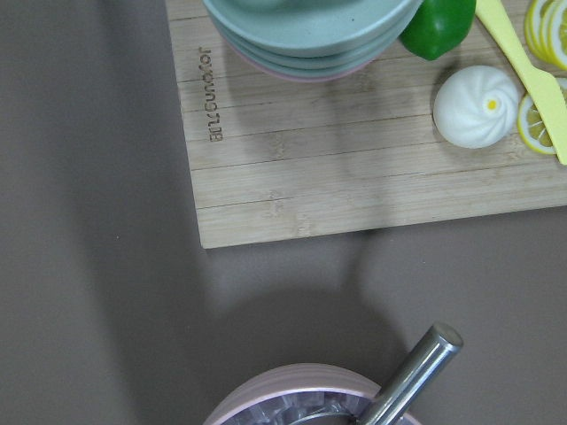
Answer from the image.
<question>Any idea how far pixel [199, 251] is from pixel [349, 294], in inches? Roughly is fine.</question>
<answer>5 in or so.</answer>
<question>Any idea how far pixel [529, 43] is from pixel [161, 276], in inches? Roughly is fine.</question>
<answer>14 in or so.</answer>
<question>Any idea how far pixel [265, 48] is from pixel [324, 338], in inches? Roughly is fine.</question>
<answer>10 in or so.</answer>
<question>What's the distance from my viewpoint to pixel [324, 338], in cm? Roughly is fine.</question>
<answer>Somewhere near 36 cm.</answer>
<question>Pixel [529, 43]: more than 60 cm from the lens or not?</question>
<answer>no</answer>
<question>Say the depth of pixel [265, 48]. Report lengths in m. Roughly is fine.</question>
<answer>Roughly 0.21 m from the viewpoint.</answer>
